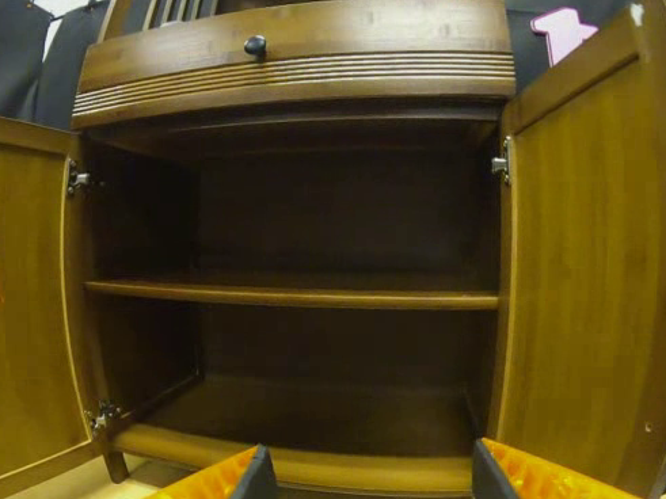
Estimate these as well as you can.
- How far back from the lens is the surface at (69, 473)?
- About 21.4 inches from the camera.
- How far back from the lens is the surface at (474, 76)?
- About 16.1 inches from the camera.
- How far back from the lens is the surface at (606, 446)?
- About 7.7 inches from the camera.
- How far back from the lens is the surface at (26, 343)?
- About 17.4 inches from the camera.
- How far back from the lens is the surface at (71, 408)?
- About 19.7 inches from the camera.
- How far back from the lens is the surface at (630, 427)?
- About 7.0 inches from the camera.
